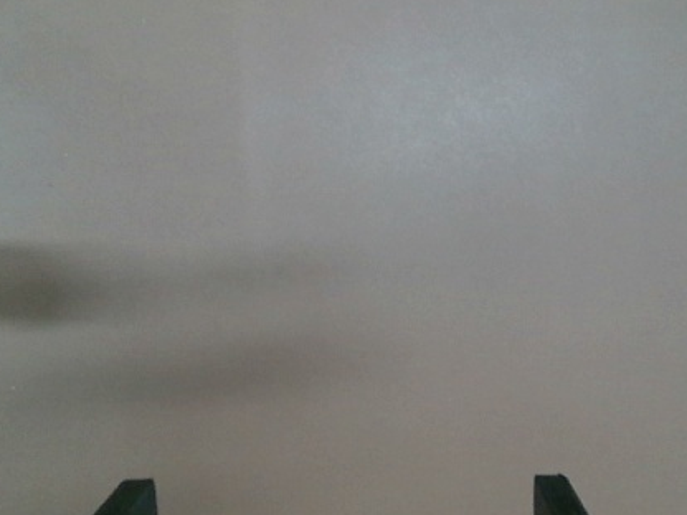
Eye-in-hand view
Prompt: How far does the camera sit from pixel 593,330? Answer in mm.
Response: 645mm

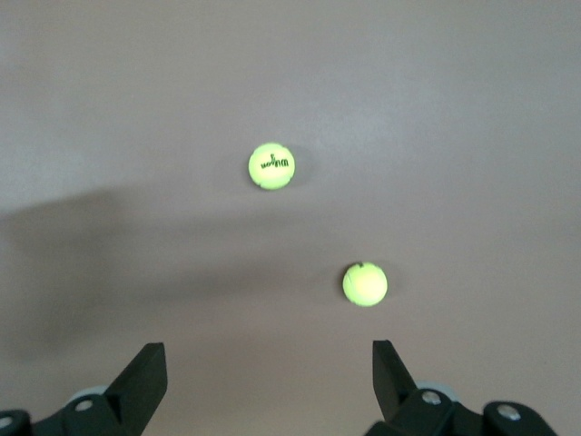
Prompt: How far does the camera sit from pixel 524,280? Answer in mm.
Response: 588mm

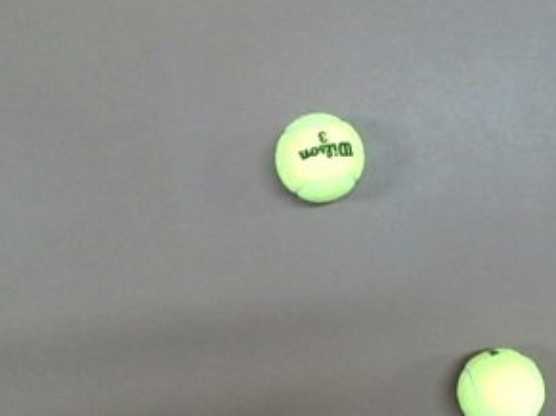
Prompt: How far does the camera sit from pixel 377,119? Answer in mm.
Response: 609mm

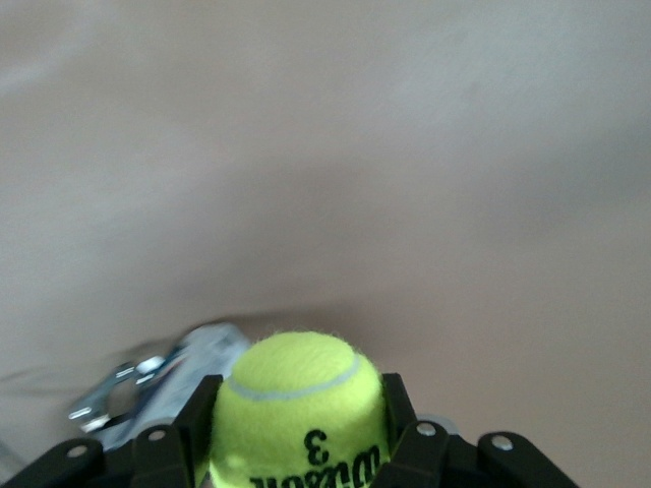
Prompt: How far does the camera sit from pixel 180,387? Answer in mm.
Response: 321mm

